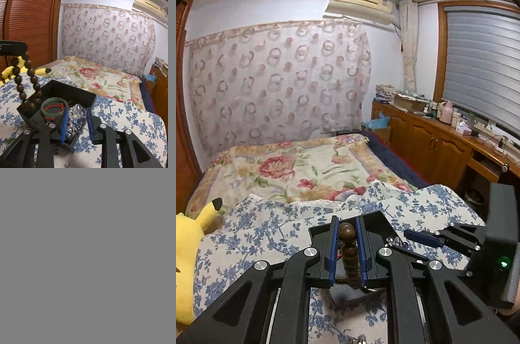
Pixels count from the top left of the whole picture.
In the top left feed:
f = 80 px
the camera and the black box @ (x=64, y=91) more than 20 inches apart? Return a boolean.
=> false
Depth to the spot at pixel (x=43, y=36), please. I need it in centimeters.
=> 93.6
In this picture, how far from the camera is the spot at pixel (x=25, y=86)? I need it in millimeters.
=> 266
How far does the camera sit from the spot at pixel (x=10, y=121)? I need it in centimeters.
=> 14.0
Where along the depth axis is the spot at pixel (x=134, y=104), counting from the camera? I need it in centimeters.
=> 65.2
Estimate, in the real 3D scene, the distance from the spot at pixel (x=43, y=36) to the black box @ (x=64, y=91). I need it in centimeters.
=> 110.9
